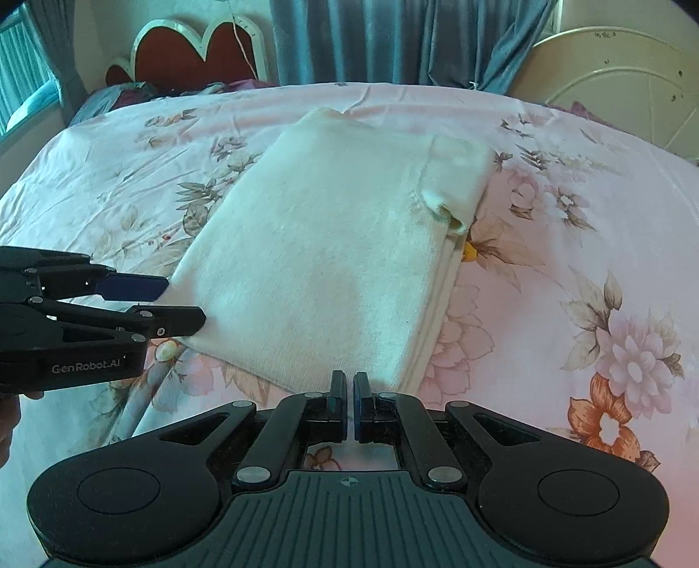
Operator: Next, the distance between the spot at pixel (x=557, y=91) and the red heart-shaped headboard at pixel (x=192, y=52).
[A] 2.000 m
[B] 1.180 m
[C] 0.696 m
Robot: A
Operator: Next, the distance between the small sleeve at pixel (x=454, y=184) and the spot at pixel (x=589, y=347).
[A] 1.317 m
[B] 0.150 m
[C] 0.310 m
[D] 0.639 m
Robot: B
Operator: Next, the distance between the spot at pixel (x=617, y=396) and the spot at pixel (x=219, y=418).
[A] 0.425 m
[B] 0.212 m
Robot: B
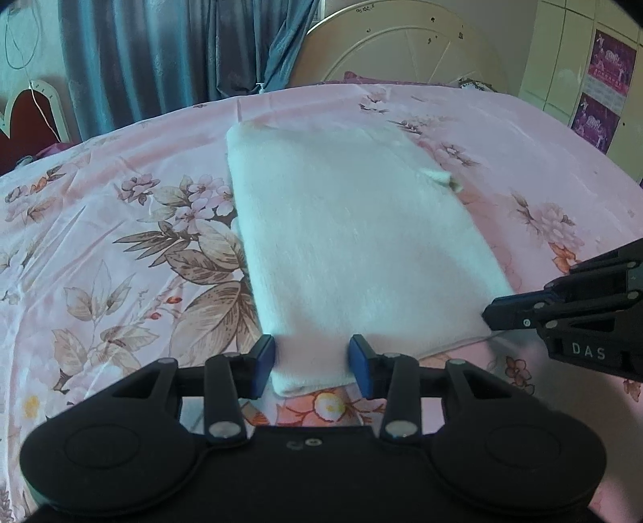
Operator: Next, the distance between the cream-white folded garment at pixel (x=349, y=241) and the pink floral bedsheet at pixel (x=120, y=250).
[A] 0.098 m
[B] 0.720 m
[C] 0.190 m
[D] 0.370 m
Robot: C
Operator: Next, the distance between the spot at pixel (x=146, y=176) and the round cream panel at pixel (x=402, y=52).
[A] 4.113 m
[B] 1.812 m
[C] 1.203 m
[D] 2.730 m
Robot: B
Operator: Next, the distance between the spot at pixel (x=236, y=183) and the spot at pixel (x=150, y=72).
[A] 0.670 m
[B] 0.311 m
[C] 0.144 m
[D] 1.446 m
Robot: D
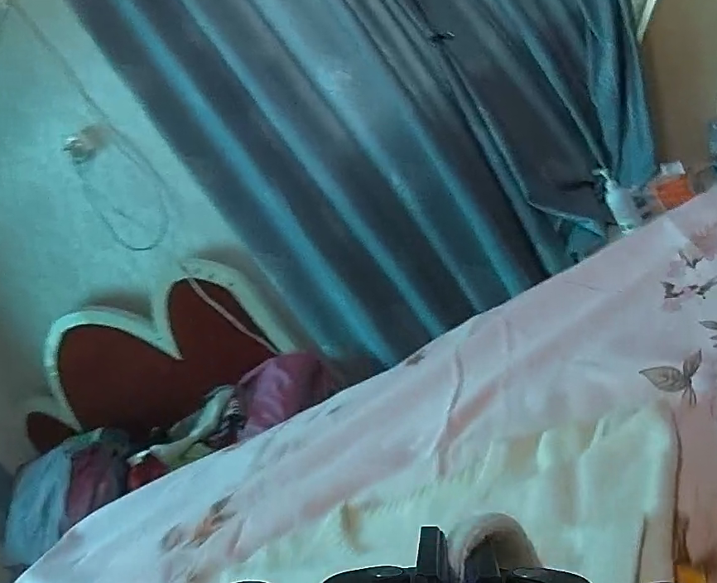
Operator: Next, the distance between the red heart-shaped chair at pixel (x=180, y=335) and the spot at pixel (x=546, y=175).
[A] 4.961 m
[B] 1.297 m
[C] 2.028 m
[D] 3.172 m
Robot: B
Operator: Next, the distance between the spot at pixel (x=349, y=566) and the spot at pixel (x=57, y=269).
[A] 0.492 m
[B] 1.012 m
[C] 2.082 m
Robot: C
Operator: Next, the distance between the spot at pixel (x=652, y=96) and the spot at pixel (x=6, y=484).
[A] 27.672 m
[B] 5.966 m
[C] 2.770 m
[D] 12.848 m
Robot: C
